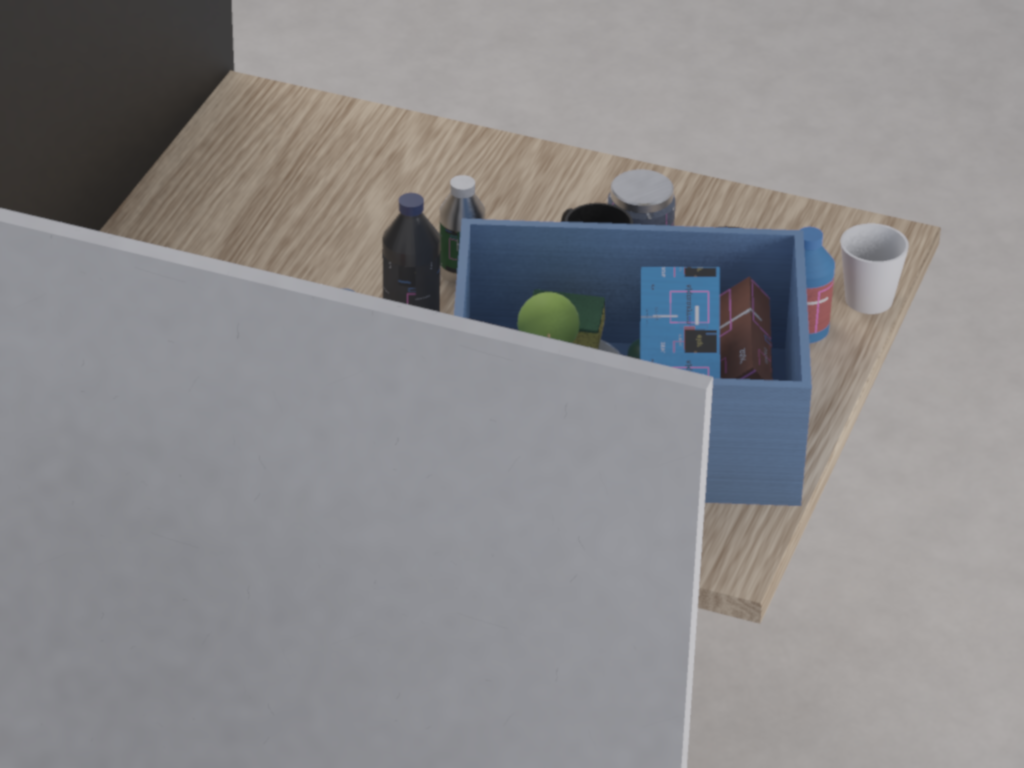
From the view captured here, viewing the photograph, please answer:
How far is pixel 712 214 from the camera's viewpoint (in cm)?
430.2

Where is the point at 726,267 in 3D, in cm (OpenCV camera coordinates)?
(25.3, -13.7, 400.7)

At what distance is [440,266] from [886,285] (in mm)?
545

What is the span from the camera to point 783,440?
379.4 centimetres

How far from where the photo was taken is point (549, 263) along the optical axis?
4.013 meters

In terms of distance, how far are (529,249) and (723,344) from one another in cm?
26.4

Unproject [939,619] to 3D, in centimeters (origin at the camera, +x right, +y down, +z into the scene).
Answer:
(59.2, 32.6, 471.2)

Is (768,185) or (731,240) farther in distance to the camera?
(768,185)

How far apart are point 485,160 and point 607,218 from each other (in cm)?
30.8

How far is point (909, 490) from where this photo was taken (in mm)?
4932

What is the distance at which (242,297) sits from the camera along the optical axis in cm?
328.7

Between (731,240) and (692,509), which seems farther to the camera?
(731,240)

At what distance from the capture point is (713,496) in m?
3.847

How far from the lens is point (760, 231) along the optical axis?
3.980 m

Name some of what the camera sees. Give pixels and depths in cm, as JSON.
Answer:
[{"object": "box", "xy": [681, 318], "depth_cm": 384.2}, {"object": "cup", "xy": [872, 266], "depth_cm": 408.4}]

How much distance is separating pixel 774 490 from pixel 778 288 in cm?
29.8

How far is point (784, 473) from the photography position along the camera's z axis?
3823 millimetres
